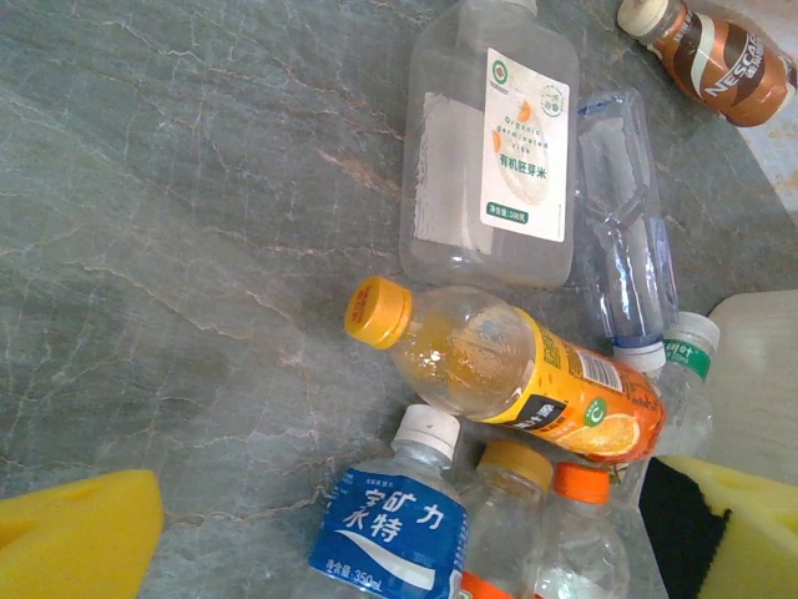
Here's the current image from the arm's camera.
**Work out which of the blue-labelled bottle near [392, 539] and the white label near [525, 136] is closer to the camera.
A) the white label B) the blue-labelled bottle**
B

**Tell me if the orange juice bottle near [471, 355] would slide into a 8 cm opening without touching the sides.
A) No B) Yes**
B

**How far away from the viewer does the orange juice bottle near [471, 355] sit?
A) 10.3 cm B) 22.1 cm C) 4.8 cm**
B

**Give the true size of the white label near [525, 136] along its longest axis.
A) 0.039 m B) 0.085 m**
B

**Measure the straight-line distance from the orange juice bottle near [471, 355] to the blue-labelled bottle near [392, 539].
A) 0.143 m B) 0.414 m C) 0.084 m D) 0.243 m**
C

